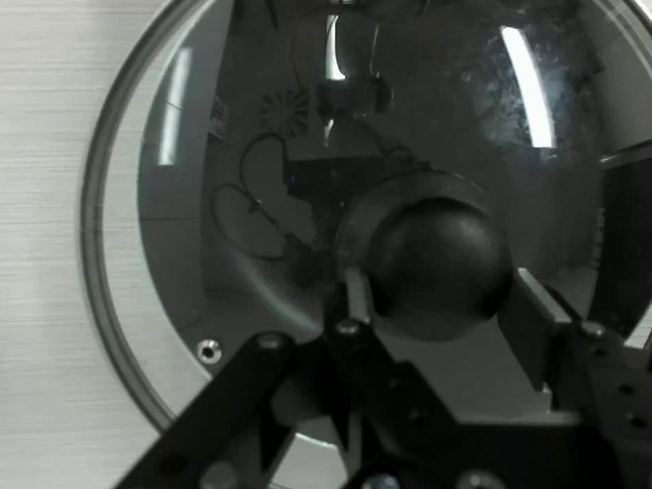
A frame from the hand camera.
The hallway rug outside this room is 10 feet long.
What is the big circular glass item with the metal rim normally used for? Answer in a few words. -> Covering a pot or pan
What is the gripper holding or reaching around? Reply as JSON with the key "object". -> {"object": "black round knob of a glass lid"}
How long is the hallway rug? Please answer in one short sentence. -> The hallway rug is 10 feet long.
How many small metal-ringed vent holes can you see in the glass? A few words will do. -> Just one
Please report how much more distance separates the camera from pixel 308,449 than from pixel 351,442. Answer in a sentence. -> Measured from the camera, pixel 308,449 sits behind pixel 351,442 by 11.0 inches.
